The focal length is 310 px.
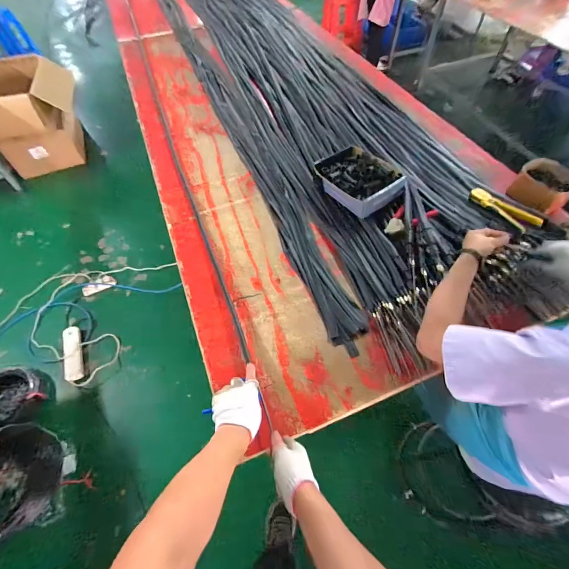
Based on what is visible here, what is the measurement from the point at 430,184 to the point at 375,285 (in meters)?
0.509

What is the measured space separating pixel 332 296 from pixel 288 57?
4.728ft

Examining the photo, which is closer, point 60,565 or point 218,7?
point 60,565

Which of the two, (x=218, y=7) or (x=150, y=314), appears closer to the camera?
(x=150, y=314)

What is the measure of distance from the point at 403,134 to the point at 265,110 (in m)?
0.611

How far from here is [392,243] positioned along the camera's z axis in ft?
2.922

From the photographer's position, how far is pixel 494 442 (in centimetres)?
63.4

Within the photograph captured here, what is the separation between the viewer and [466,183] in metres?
1.056

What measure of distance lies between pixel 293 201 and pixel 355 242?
27.2 cm

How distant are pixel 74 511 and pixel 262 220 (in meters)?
1.354

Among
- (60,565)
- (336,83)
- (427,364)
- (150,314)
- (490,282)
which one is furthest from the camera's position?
(150,314)

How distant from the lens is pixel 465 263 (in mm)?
701

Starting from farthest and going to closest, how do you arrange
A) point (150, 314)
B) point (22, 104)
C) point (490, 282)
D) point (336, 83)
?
point (22, 104) > point (150, 314) > point (336, 83) > point (490, 282)

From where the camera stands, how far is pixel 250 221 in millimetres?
1027

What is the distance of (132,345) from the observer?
1.568 meters

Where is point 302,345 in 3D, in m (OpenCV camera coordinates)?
(0.045, 0.155, 0.787)

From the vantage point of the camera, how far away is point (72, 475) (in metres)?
1.290

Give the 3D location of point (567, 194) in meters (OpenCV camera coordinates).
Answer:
(0.906, -0.289, 0.989)

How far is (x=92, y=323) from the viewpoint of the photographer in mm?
1636

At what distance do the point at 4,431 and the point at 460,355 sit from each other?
1.759m

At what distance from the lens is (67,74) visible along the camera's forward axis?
2.145 meters

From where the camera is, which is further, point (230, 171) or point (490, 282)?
point (230, 171)

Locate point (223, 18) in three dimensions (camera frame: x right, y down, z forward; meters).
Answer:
(-0.393, -1.719, 2.001)
